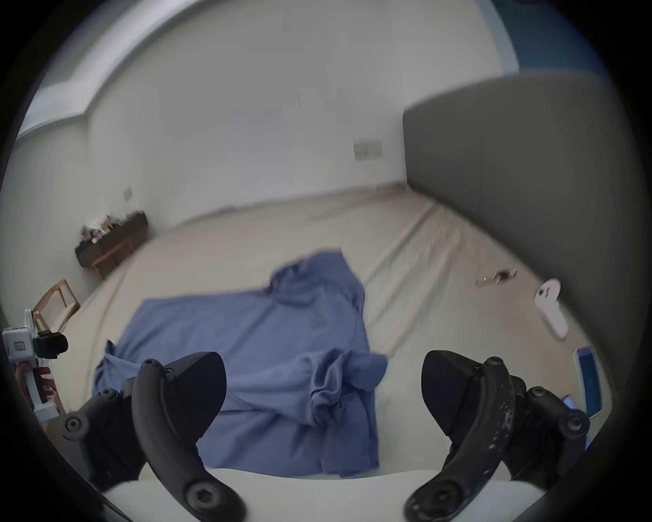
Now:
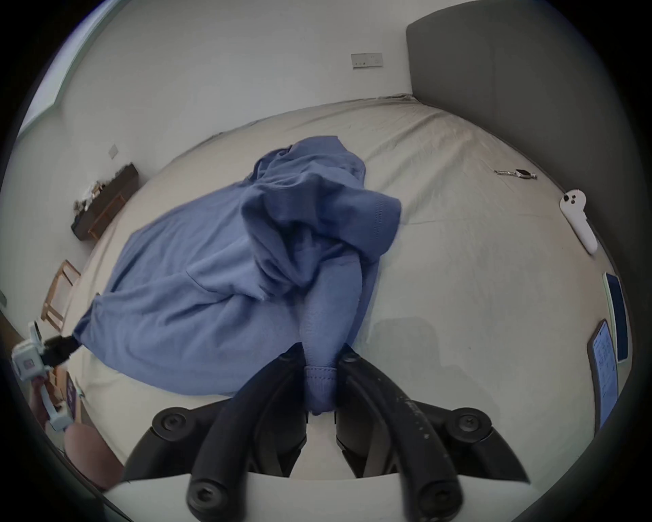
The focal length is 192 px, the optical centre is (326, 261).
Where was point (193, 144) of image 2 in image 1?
[204, 211]
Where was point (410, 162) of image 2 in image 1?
[403, 285]
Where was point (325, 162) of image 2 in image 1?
[331, 288]
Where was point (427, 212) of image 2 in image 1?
[411, 341]
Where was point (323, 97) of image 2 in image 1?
[327, 185]
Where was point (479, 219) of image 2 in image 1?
[453, 342]
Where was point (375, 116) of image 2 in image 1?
[374, 217]
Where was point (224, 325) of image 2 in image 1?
[260, 427]
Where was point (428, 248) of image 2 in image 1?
[409, 374]
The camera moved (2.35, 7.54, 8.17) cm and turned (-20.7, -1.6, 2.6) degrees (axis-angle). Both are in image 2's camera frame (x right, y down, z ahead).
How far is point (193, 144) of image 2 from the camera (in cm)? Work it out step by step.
Match in image 1: (204, 211)
Lens distortion: too large to triangulate
Depth by eye ≈ 101.4 cm
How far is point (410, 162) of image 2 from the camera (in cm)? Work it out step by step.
Match in image 1: (403, 285)
Lens distortion: too large to triangulate
Depth by eye ≈ 27.7 cm
